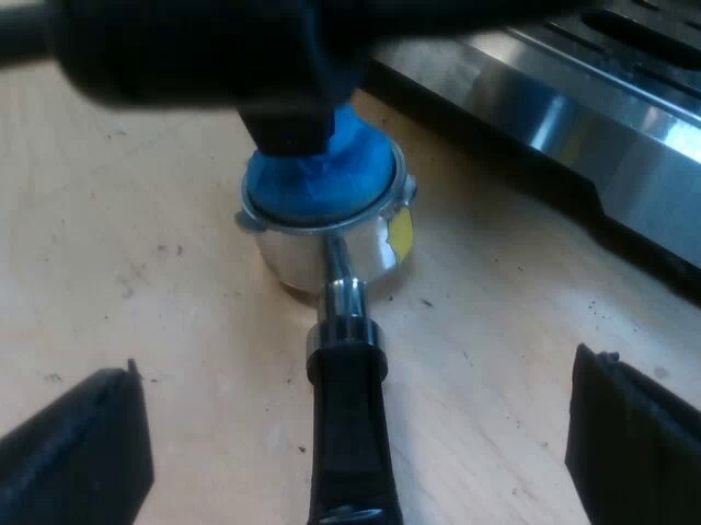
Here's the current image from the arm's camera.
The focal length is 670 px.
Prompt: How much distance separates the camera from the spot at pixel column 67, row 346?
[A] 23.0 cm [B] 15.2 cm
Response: [A] 23.0 cm

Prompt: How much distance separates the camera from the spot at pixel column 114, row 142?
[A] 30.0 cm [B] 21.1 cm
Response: [A] 30.0 cm

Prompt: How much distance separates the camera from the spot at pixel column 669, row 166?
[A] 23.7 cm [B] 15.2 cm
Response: [A] 23.7 cm

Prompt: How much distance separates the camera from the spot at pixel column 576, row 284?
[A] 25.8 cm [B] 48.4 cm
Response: [A] 25.8 cm

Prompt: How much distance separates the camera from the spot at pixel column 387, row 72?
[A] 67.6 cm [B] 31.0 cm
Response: [B] 31.0 cm

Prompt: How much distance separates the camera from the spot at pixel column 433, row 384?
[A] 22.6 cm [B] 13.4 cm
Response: [A] 22.6 cm

